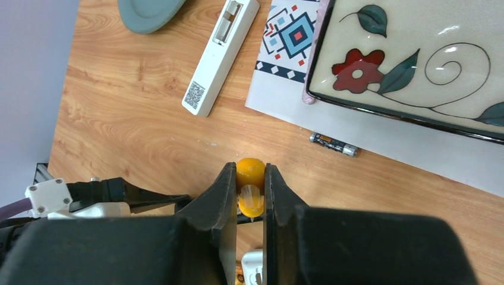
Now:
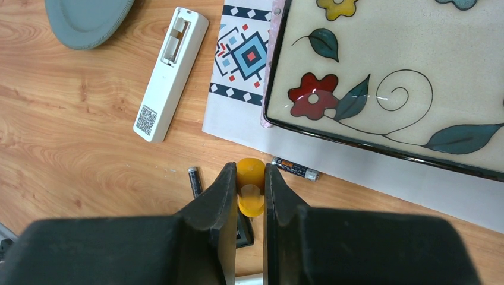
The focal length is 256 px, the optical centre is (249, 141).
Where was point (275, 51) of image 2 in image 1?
[322, 28]
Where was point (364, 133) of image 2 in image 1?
[409, 106]
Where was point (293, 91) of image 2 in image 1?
[337, 66]
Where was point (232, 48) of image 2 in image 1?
[279, 28]
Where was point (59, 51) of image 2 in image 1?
[124, 37]
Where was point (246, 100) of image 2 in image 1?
[290, 77]
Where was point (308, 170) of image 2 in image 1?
[346, 145]
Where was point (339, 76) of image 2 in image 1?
[385, 52]
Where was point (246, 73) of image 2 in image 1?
[292, 51]
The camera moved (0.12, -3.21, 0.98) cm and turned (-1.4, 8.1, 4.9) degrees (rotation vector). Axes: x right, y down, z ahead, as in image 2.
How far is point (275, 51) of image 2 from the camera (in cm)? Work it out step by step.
Match in image 1: (322, 28)
Lens distortion: small
Without the rotation = (322, 28) rotated by (1.4, -8.1, -4.9) degrees = (275, 19)
Parallax in y = 19 - 51 = -32 px
Pixels from centre = 19 - 141 = -122 px
Depth = (focal length * move down - pixels from centre * move ahead) / parallax = (256 * (-3.21) - (-122) * 0.98) / (-32) = (-821.76 - (-119.56)) / (-32) = -702.2 / (-32) = 21.9 cm
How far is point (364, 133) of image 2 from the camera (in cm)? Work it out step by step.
Match in image 1: (409, 106)
Lens distortion: small
Without the rotation = (409, 106) rotated by (1.4, -8.1, -4.9) degrees = (360, 91)
Parallax in y = 91 - 133 = -42 px
Pixels from centre = 91 - 141 = -50 px
Depth = (focal length * move down - pixels from centre * move ahead) / parallax = (256 * (-3.21) - (-50) * 0.98) / (-42) = (-821.76 - (-49)) / (-42) = -772.76 / (-42) = 18.4 cm
